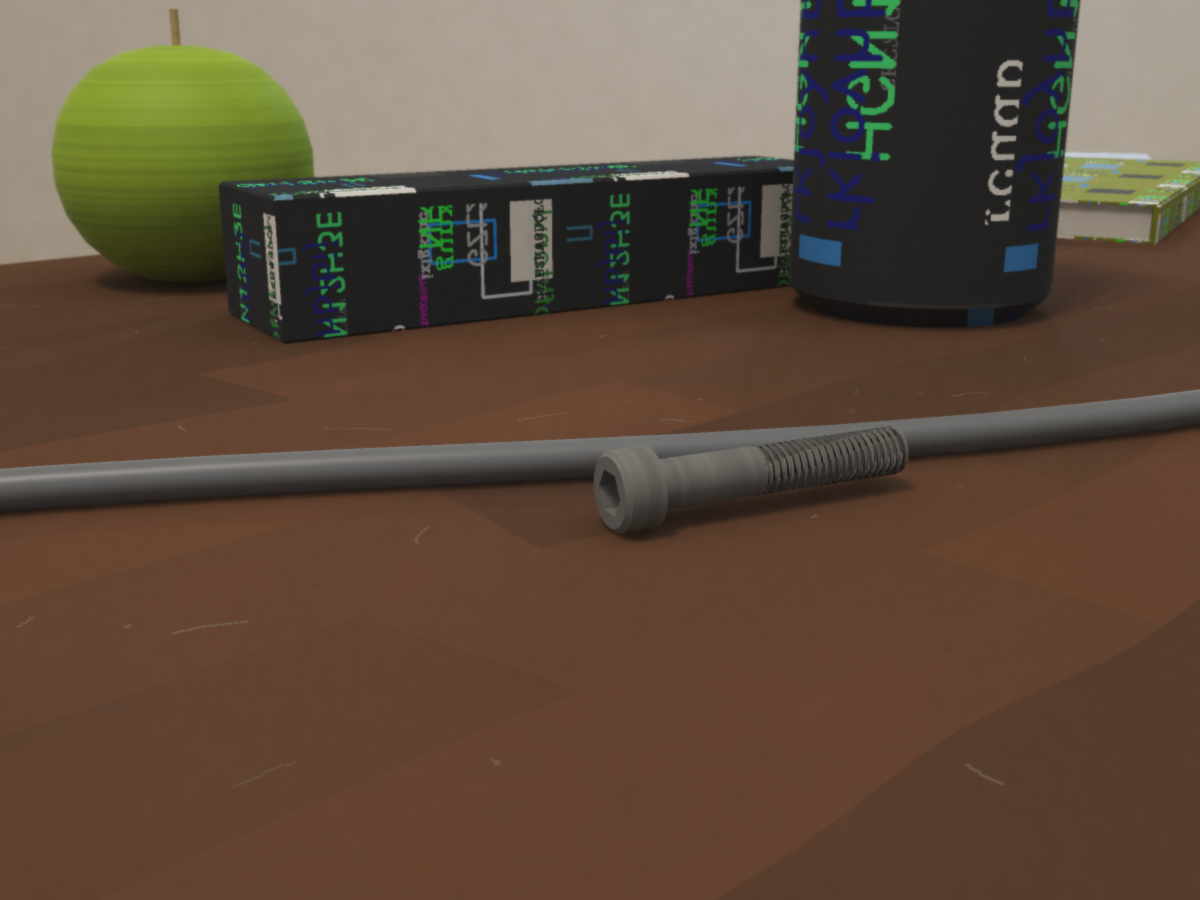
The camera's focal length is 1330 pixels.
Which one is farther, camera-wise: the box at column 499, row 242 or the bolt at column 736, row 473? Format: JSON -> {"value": "box"}
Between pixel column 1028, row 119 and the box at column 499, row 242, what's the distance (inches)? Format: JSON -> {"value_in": 5.4}
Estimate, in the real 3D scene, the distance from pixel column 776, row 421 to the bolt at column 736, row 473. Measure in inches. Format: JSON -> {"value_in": 2.3}
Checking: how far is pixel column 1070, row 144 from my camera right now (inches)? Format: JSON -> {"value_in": 101.6}
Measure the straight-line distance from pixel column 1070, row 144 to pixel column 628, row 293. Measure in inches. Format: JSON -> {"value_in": 96.5}
